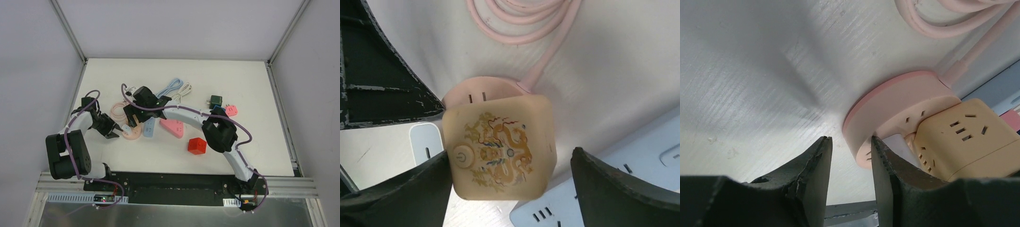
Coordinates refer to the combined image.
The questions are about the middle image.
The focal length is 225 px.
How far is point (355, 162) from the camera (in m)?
0.276
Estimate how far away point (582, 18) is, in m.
0.173
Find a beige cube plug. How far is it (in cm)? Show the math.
Position in the image: (500, 148)
Endpoints: (495, 99), (505, 200)
Apparent size = √((505 − 495)² + (200 − 99)²) = 101 px
Actual size ≈ 5.4 cm
Depth = focal length × actual size ÷ apparent size = 225 × 5.4 ÷ 101 = 12.0 cm
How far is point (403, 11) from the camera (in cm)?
21.3
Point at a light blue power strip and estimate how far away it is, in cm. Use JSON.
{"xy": [653, 156], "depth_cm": 14.9}
